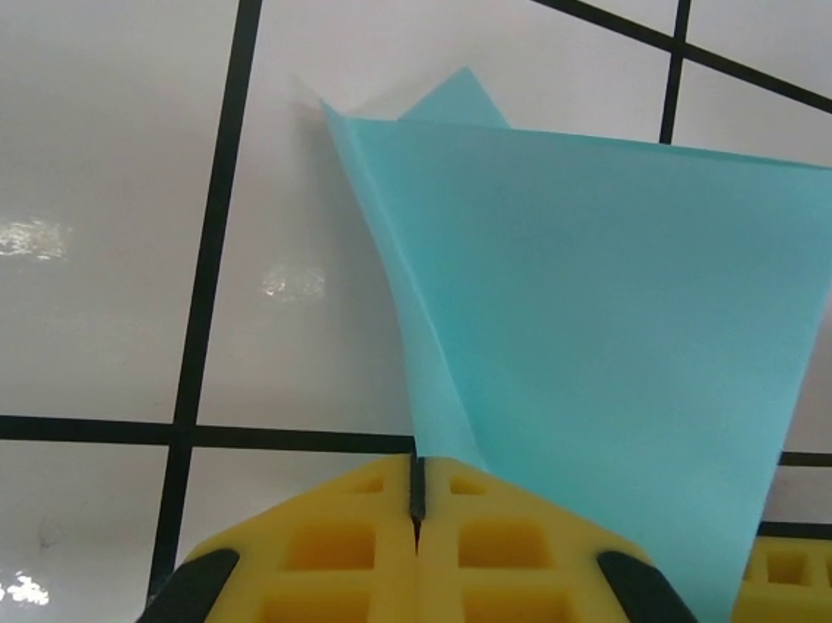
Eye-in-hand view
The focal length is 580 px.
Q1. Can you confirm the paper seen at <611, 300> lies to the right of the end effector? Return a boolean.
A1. True

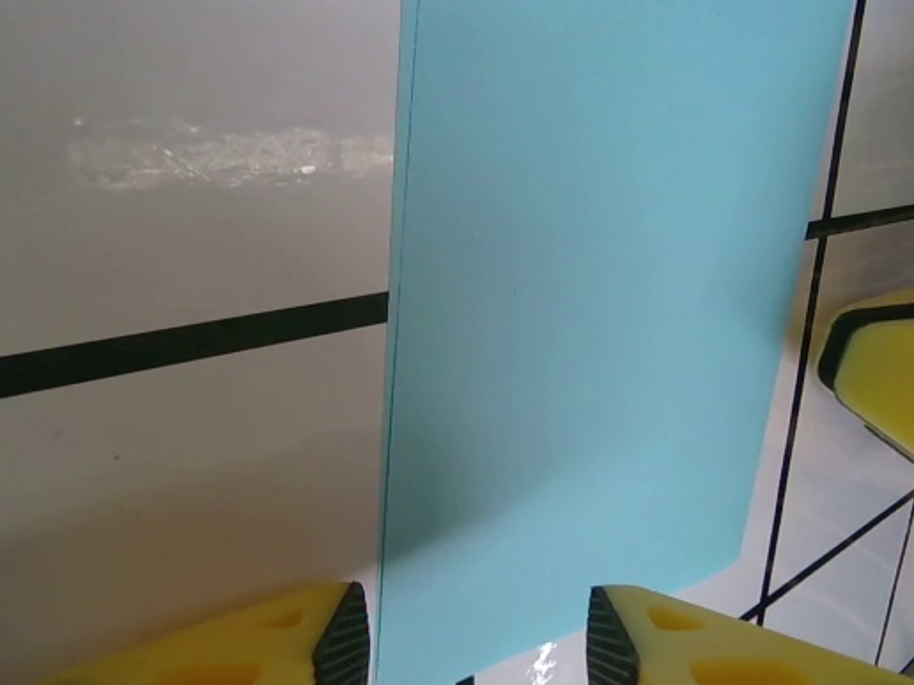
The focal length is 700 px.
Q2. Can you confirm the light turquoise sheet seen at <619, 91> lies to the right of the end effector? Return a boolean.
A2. True

